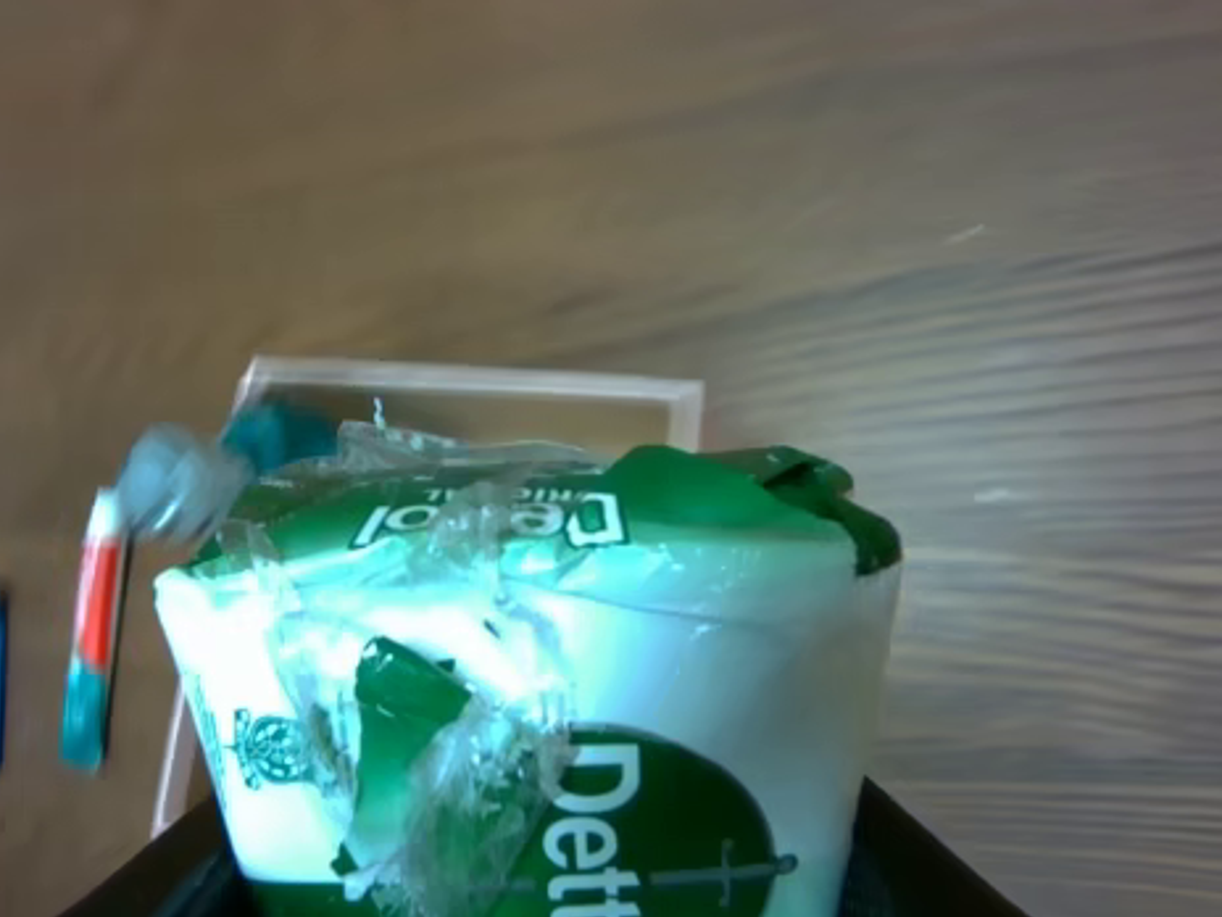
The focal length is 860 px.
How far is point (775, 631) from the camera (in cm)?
6.3
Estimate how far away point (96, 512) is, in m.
0.48
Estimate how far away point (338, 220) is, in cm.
48.4
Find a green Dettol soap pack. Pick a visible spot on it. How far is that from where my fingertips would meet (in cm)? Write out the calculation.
Where the fingertips would meet: pixel (543, 784), depth ≈ 9.5 cm
Green Dettol soap pack: pixel (533, 660), depth ≈ 6.3 cm
Forward = object depth − fingertip depth = 6.3 − 9.5 = -3.2 cm
Right of the fingertips ≈ -0.1 cm
Down from the fingertips ≈ -2.1 cm
Total distance = √(forward² + right² + down²) = √((-3.2)² + (-0.1)² + (-2.1)²) = 3.8 cm
